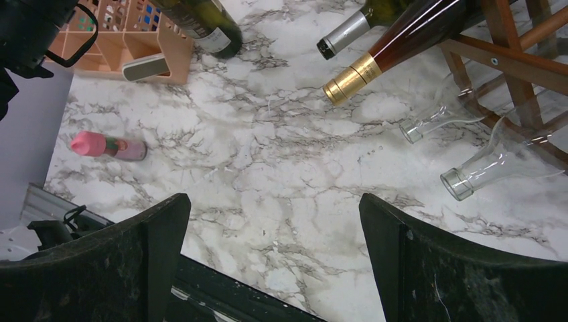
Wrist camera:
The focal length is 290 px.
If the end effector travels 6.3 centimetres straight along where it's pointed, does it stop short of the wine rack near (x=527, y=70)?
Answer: yes
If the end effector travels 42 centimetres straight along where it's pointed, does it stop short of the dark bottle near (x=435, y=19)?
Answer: no
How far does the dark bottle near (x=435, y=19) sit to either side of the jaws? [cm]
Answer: right by 15.0 centimetres
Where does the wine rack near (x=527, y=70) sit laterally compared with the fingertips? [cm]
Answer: right by 19.6 centimetres
